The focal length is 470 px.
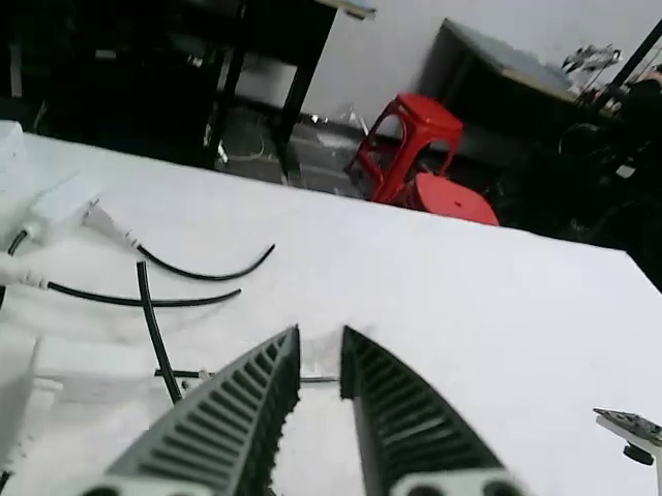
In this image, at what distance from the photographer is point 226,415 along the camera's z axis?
0.308ft

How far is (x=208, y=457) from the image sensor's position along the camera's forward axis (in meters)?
0.085

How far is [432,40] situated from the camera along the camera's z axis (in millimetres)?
1820

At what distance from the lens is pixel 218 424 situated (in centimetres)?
9.2

